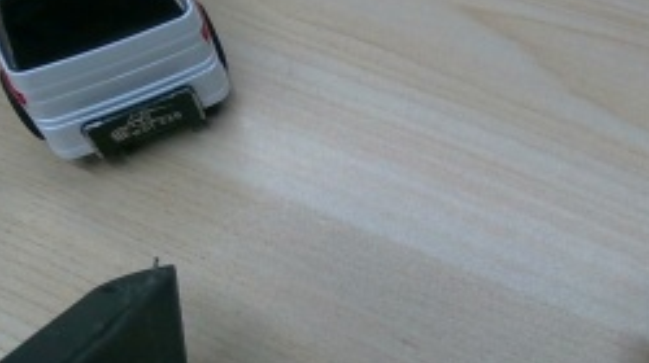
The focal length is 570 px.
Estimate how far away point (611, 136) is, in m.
0.124
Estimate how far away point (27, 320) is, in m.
0.104
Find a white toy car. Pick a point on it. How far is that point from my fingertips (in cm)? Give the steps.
Where the fingertips would meet: at (432, 286), depth ≈ 11.2 cm
White toy car: at (99, 27), depth ≈ 10.3 cm
Forward = object depth − fingertip depth = 10.3 − 11.2 = -0.9 cm
Right of the fingertips ≈ -6.2 cm
Down from the fingertips ≈ -4.8 cm
Straight-line distance = √(forward² + right² + down²) = √((-0.9)² + (-6.2)² + (-4.8)²) = 7.9 cm
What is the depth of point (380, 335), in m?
0.102
